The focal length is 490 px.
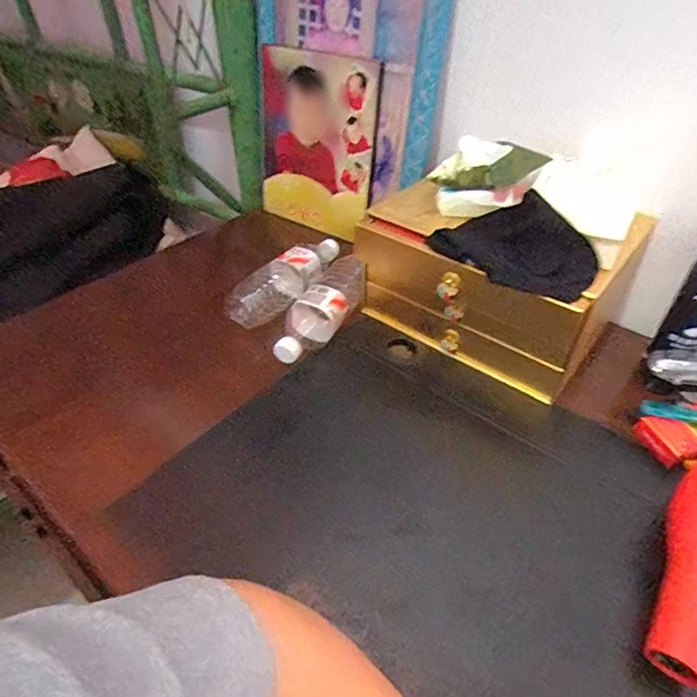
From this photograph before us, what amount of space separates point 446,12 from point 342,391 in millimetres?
535

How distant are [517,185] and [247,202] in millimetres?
763

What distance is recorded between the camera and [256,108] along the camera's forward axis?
0.955m

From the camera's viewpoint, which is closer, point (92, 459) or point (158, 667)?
point (158, 667)

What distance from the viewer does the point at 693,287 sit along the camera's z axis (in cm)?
60.7

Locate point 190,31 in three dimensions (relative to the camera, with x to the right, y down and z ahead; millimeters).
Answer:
(-268, -538, 827)

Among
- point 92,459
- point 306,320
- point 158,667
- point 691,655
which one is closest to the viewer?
point 158,667

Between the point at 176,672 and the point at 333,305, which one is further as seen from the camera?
the point at 333,305

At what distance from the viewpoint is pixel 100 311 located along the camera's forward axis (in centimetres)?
90.3

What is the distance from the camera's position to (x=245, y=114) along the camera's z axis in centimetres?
95.6

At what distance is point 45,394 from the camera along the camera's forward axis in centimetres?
98.7

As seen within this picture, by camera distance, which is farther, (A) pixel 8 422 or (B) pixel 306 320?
(A) pixel 8 422

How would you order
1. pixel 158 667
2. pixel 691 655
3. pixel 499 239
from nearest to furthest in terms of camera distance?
pixel 158 667, pixel 691 655, pixel 499 239

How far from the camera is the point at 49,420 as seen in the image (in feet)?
3.309

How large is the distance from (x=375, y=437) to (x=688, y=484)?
35.0 centimetres

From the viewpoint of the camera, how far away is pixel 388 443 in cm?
66.1

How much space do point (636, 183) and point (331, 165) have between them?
49.4 centimetres

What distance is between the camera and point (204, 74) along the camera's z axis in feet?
2.968

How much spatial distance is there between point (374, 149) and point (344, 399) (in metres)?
0.435

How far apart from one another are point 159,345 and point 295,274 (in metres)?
0.433

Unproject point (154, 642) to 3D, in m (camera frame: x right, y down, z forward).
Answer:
(-0.094, 0.142, 0.235)

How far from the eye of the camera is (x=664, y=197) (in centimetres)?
73.7

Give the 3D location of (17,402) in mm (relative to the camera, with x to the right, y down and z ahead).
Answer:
(-666, 109, 981)
